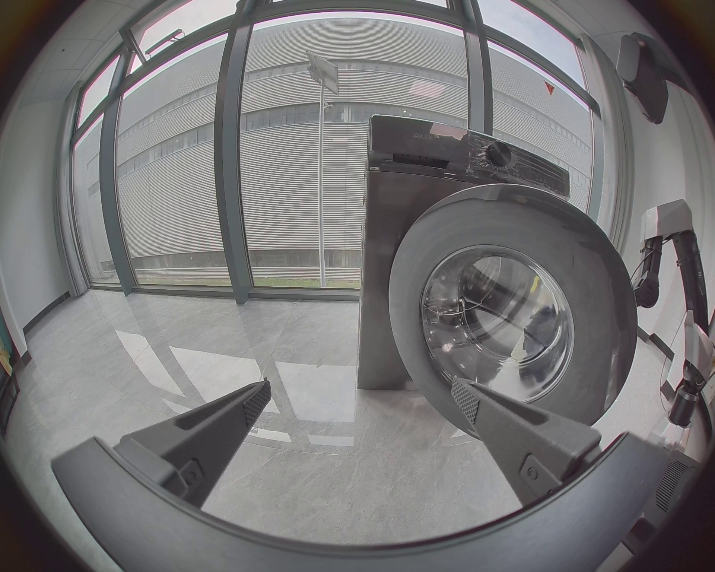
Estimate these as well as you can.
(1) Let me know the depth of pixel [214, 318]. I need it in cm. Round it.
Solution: Around 103 centimeters
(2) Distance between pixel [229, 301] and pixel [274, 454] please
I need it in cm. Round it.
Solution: Around 110 centimeters
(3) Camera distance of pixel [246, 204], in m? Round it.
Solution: Around 1.07 meters
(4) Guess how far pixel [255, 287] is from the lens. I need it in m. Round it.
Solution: Around 1.31 meters
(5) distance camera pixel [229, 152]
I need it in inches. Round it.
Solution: Around 34 inches
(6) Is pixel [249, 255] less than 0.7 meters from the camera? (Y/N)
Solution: N
